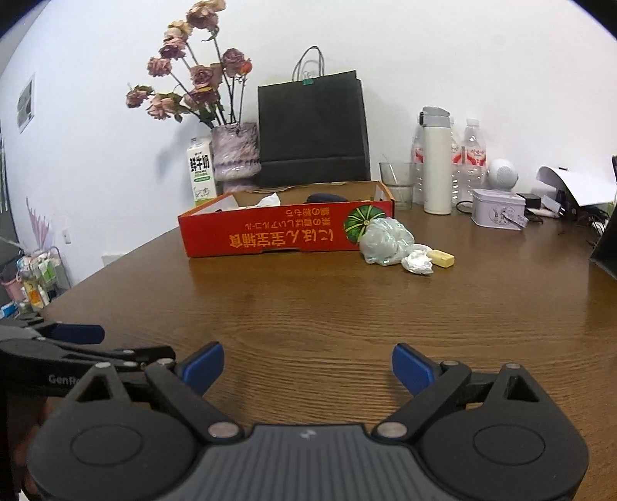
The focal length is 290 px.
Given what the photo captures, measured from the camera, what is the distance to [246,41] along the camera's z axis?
0.598 m

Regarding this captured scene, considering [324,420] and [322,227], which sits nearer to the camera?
[324,420]

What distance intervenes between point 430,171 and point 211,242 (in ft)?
1.470

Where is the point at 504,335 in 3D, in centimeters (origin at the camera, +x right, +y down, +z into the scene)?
(16.5, 4.9, 19.8)

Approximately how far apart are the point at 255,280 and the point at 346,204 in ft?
0.505

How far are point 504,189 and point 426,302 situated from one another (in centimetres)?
52.5

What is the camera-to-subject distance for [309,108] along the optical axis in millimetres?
569

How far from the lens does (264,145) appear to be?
63.0cm

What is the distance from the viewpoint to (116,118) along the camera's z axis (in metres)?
0.811

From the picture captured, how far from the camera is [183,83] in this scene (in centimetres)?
69.6

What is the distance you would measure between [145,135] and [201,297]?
0.870m

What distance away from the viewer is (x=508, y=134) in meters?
0.533

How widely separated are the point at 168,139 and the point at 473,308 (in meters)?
0.981

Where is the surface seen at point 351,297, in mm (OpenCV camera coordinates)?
(42, 20, 284)

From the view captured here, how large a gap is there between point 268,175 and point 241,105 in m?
0.233

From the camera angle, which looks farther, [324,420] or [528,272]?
[528,272]

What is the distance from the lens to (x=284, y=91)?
0.569 metres

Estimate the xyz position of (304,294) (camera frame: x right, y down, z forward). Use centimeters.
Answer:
(-0.5, 1.7, 29.9)

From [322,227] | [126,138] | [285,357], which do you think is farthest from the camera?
[126,138]

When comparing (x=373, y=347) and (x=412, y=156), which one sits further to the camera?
(x=412, y=156)

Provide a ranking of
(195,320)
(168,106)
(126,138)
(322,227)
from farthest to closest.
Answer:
1. (126,138)
2. (168,106)
3. (322,227)
4. (195,320)

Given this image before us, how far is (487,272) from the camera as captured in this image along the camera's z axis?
0.993 ft

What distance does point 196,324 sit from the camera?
264mm
